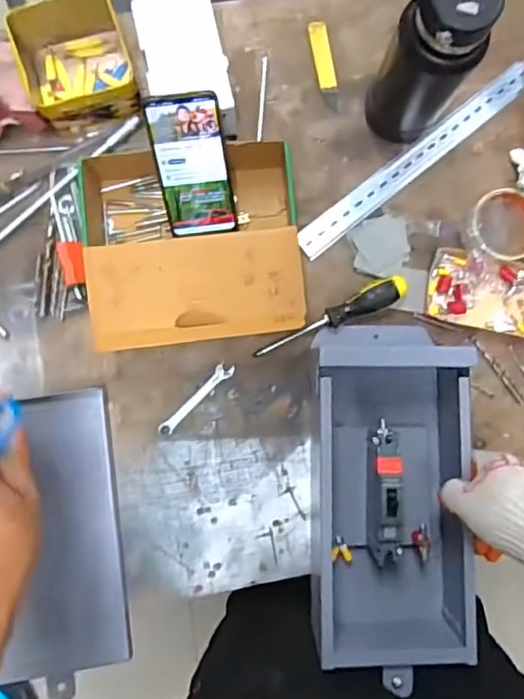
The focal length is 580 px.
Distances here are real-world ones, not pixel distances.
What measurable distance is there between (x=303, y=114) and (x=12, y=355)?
1.468ft

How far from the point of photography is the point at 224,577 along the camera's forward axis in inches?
26.94

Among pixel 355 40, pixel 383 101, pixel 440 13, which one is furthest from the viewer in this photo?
pixel 355 40

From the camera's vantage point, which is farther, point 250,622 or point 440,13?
point 250,622

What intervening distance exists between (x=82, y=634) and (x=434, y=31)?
0.686 meters

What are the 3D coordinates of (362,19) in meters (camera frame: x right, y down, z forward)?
(0.128, -0.422, 0.702)

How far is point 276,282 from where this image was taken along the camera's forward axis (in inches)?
24.40

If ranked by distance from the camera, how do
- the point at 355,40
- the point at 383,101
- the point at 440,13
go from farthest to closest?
the point at 355,40 > the point at 383,101 > the point at 440,13

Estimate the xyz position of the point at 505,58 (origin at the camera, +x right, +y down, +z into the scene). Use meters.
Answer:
(0.342, -0.409, 0.767)

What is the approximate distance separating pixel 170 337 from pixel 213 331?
0.149 feet

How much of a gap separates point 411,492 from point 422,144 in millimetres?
419

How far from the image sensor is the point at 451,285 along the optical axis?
68.9cm

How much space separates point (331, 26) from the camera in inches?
27.78

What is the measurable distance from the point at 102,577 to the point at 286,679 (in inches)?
8.67

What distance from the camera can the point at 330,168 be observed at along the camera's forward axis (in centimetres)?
70.7

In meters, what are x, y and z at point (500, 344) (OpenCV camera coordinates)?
(0.291, -0.008, 0.699)

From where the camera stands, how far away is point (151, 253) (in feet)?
2.059

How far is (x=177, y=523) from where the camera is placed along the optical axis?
2.252ft

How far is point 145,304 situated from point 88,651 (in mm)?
366

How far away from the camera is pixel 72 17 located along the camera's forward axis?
0.623 m

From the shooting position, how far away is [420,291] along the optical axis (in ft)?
2.264

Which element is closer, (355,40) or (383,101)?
(383,101)
